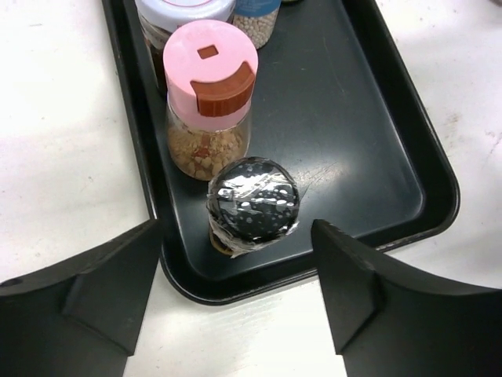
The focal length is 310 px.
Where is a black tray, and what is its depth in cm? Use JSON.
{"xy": [340, 118], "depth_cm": 27.4}
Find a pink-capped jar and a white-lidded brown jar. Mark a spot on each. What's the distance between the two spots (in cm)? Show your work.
Pink-capped jar: at (209, 56), depth ≈ 14.9 cm
White-lidded brown jar: at (161, 16), depth ≈ 16.7 cm
Offset in the image plane ≈ 4.3 cm
Depth offset = 16.7 - 14.9 = 1.8 cm
Total distance = √(offset in the image plane² + depth offset²) = √(4.3² + 1.8²) = 4.7 cm
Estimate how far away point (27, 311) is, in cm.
6.3
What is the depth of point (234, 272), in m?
0.229
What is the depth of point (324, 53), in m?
0.290
